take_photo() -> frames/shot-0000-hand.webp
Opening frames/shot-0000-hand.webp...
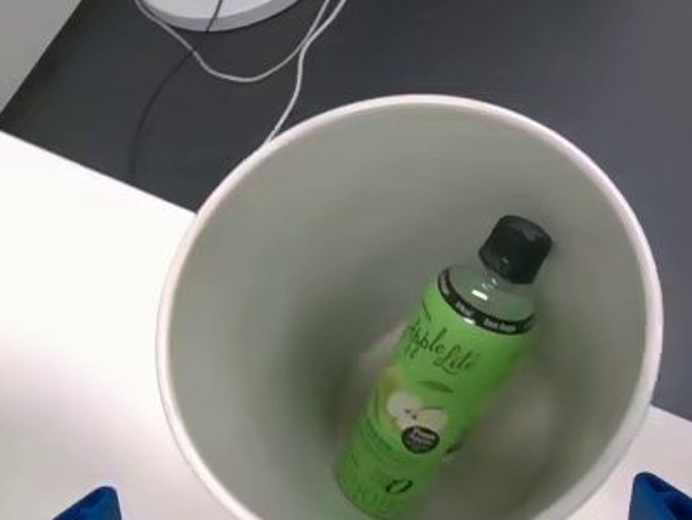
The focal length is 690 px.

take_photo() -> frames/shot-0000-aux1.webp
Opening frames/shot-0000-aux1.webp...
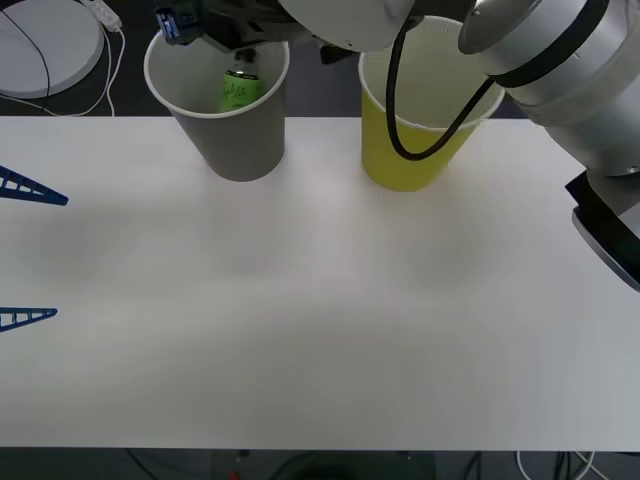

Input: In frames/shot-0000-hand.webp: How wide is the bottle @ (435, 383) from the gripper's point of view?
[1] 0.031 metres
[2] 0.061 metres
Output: 2
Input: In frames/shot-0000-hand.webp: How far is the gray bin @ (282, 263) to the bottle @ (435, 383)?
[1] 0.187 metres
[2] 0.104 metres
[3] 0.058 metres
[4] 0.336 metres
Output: 2
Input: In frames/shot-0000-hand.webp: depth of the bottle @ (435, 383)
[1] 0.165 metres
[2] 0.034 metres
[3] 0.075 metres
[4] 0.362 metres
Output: 4
